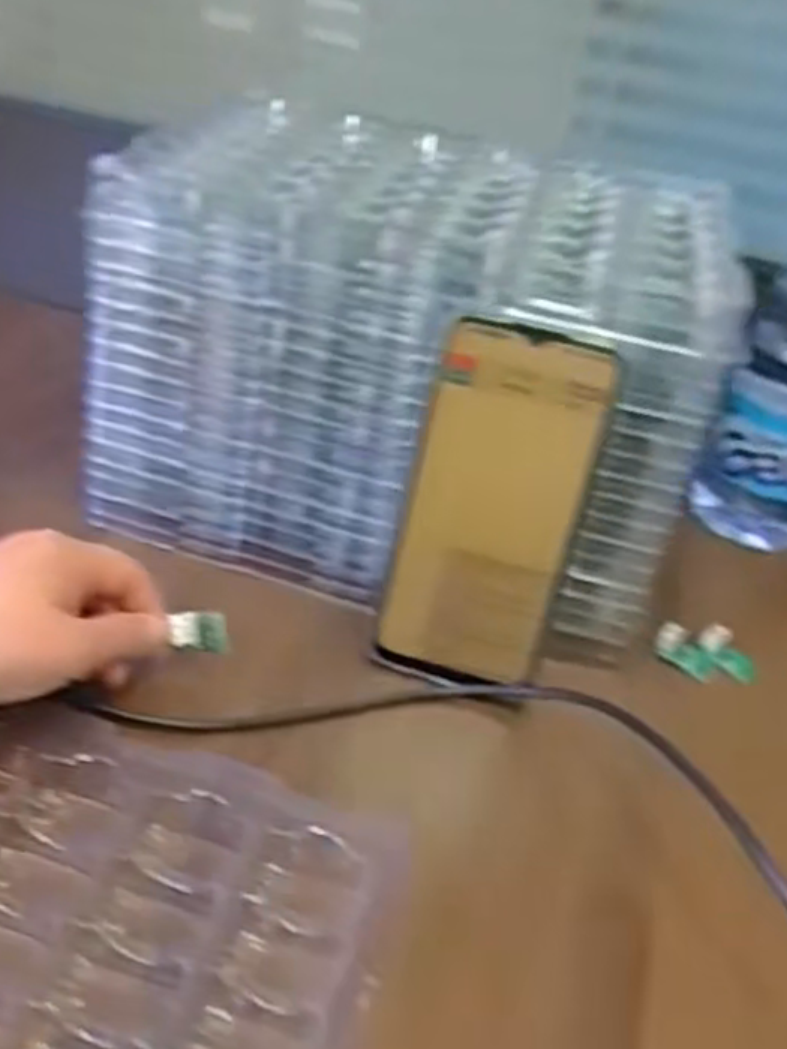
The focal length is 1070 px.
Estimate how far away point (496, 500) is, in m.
0.452
